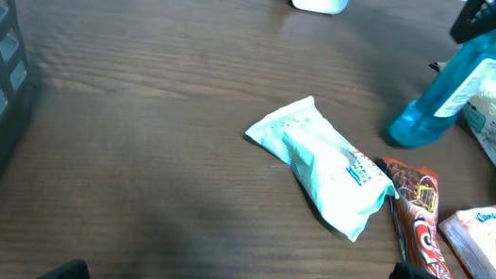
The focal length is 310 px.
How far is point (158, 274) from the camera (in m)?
0.20
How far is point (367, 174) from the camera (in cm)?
23.5
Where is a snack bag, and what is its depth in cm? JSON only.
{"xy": [349, 187], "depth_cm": 22.9}
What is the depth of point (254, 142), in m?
0.28
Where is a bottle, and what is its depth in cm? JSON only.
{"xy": [428, 117], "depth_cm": 27.2}
